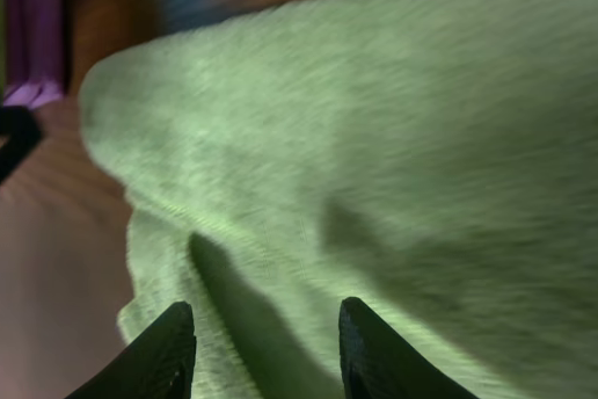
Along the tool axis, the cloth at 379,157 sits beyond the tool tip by 2.7 cm.
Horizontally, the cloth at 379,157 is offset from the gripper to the right.
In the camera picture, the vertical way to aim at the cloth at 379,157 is up.
